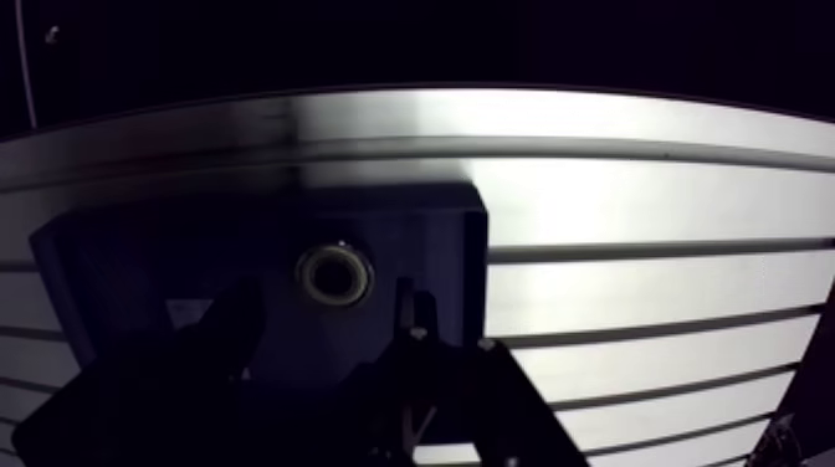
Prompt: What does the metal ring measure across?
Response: About 30 mm

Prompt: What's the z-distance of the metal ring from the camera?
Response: About 194 mm

